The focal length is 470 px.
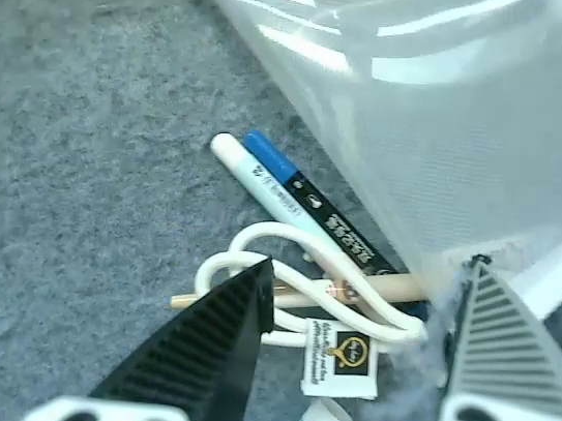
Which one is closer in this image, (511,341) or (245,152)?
(511,341)

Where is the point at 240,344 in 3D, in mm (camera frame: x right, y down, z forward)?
(-9, 30, 106)

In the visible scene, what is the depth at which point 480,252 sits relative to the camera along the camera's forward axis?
0.195 metres

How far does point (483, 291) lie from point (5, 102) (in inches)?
7.84

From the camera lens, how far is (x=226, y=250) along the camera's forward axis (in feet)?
0.674

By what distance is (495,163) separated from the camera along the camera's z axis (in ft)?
0.674

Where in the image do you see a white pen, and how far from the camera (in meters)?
(268, 189), 0.196 meters

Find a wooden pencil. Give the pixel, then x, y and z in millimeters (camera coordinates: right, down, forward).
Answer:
[395,288], at (47, 32, 194)

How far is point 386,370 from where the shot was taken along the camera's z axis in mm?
209

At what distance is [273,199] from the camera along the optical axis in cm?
19.6

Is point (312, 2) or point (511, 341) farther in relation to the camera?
point (312, 2)

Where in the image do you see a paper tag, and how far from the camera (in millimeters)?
(338, 356), 184 millimeters

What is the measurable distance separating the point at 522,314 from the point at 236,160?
12.6 cm

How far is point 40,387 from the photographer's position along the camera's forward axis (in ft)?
0.668

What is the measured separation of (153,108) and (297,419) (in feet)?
0.492

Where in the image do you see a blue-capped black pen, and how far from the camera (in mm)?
(313, 211), 198 mm

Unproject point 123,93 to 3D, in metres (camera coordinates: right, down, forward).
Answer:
(-0.068, -0.050, 0.203)

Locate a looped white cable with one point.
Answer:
(316,293)

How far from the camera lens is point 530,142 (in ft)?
0.682

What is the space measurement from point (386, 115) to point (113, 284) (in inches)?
5.53

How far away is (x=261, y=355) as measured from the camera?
0.207 meters
